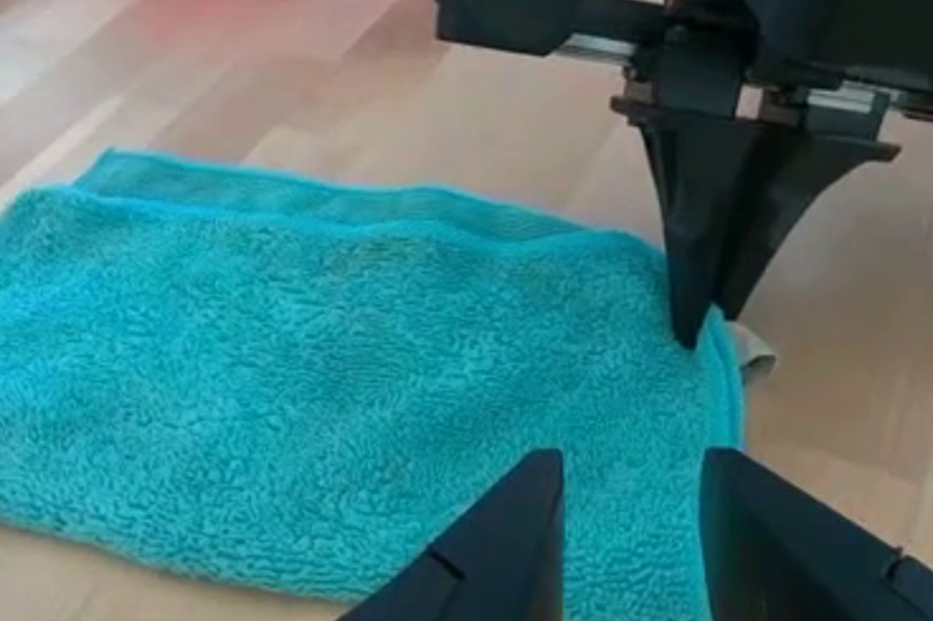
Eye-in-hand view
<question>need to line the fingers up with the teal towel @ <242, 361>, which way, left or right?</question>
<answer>left</answer>
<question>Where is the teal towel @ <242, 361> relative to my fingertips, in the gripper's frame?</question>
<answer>11.3 centimeters to the left, 3.8 centimeters down, 15.9 centimeters forward</answer>
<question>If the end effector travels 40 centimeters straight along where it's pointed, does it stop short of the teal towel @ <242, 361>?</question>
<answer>no</answer>
